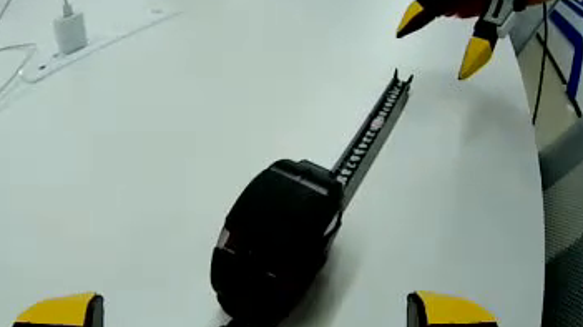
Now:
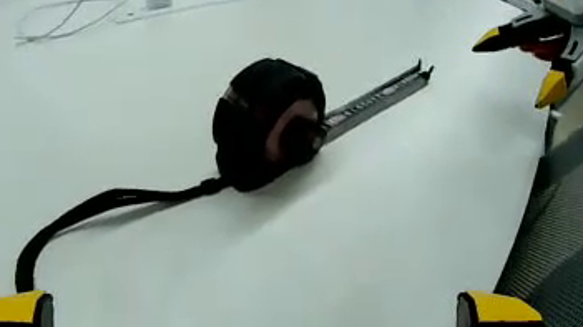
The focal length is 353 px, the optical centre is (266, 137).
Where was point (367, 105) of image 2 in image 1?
[363, 151]
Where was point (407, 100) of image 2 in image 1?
[398, 127]
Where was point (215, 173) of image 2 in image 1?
[222, 317]
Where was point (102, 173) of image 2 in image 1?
out of view
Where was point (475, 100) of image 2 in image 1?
[458, 102]
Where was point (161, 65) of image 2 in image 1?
[97, 143]
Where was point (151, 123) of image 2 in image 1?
[113, 247]
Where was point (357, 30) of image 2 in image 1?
[308, 35]
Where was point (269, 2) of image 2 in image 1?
[199, 16]
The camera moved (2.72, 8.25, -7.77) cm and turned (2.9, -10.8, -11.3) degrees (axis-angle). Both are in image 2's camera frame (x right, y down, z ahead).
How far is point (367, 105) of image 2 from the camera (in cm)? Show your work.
In image 1: (363, 151)
Lens distortion: small
With the camera's turn undone = (363, 151) rotated by (-2.9, 10.8, 11.3) degrees = (433, 198)
Parallax in y = 198 - 105 = 93 px
Pixels from centre = 198 - 137 = 61 px
Depth = (focal length * move down - pixels from centre * move ahead) / parallax = (353 * 8.25 - 61 * (-7.77)) / 93 = (2912.25 - (-473.97)) / 93 = 3386.22 / 93 = 36.4 cm
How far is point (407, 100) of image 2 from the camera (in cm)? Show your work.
In image 1: (398, 127)
Lens distortion: too large to triangulate
Depth by eye ~ 39.9 cm
